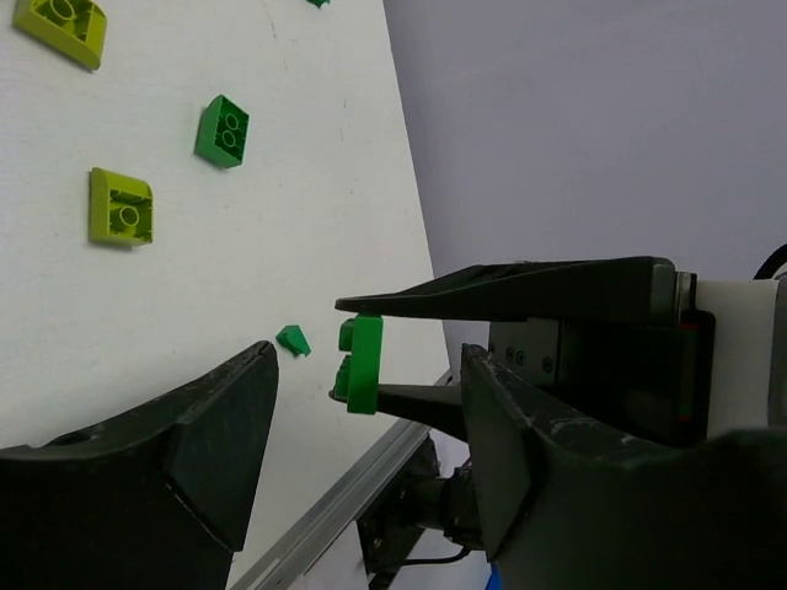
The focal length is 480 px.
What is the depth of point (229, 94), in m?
0.424
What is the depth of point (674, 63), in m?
0.613
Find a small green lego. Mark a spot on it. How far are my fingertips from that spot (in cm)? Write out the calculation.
Where the fingertips would meet: at (366, 354), depth ≈ 14.9 cm
Small green lego: at (121, 199), depth ≈ 31.5 cm
Ahead = object depth - fingertip depth = 31.5 - 14.9 = 16.6 cm
Right of the fingertips ≈ -16.8 cm
Down from the fingertips ≈ -8.2 cm
Straight-line distance = √(ahead² + right² + down²) = √(16.6² + (-16.8)² + (-8.2)²) = 25.0 cm
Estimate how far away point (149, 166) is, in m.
0.352
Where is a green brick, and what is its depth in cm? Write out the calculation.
Location: (223, 122)
Opposite edges: (216, 165), (228, 100)
Size in pixels = √((228 - 216)² + (165 - 100)²) = 66 px
Real size ≈ 5.5 cm
Distance from the camera = focal length × real size / size in pixels = 480 × 5.5 / 66 = 40.0 cm
